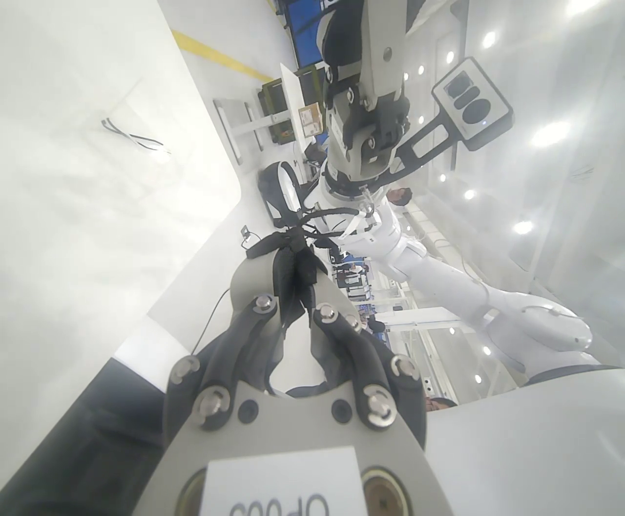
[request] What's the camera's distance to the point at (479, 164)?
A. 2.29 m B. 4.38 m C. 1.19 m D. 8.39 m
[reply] B
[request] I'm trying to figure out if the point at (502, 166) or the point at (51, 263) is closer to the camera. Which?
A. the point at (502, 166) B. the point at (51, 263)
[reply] B
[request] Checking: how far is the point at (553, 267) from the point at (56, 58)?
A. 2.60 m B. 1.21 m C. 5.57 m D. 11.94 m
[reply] C
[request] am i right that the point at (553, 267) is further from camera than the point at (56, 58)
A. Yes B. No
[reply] A
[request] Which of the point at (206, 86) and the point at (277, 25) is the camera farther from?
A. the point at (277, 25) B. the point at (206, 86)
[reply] A
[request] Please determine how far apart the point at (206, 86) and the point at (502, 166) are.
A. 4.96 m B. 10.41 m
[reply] A
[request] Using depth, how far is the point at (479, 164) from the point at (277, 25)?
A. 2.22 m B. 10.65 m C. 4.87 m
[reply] C
